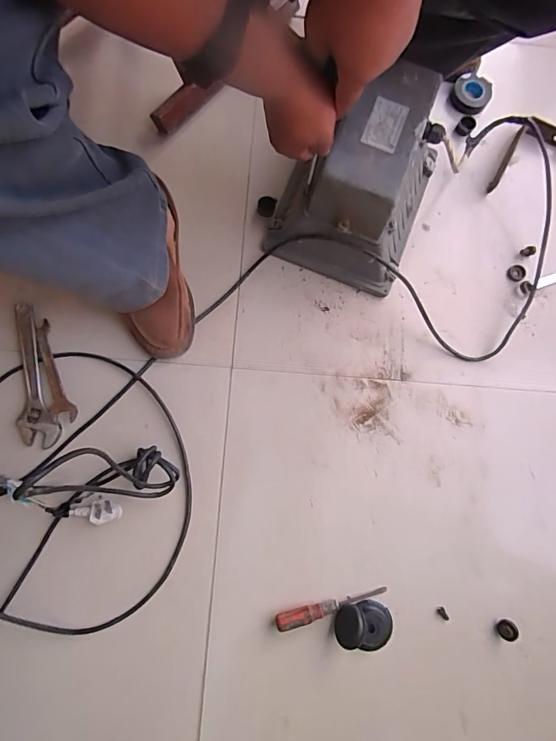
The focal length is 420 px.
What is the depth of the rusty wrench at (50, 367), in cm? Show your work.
Opposite edges: (37, 323), (70, 423)
Actual size across the line of sight ≈ 14.1 cm
Size in pixels = √((70 − 37)² + (423 − 323)²) = 105 px
Depth = focal length × actual size / size in pixels = 420 × 14.1 / 105 = 56.4 cm
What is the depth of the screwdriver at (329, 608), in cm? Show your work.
Opposite edges: (274, 624), (386, 590)
Actual size across the line of sight ≈ 14.7 cm
Size in pixels = √((386 − 274)² + (624 − 590)²) = 117 px
Depth = focal length × actual size / size in pixels = 420 × 14.7 / 117 = 52.8 cm
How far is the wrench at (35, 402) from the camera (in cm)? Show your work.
Opposite edges: (14, 307), (50, 448)
Actual size across the line of sight ≈ 19.4 cm
Size in pixels = √((50 − 14)² + (448 − 307)²) = 146 px
Depth = focal length × actual size / size in pixels = 420 × 19.4 / 146 = 55.8 cm
